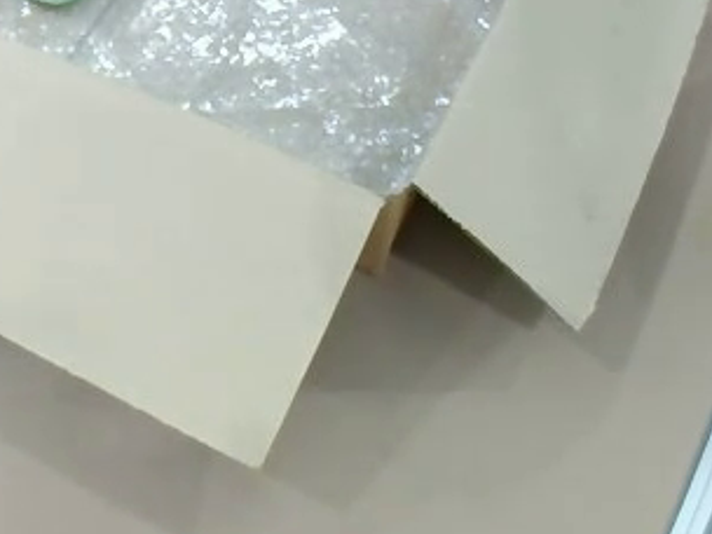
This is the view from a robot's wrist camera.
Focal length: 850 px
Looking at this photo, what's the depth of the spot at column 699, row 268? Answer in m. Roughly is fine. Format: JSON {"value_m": 0.46}
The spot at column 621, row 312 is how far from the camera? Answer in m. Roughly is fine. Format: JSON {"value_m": 0.45}
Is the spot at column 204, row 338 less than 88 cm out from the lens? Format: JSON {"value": true}
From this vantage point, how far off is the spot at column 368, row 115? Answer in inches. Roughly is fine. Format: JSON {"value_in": 18}
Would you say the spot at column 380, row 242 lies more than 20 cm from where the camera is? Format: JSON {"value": true}
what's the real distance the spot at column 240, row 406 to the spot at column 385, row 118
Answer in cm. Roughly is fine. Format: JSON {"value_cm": 19}
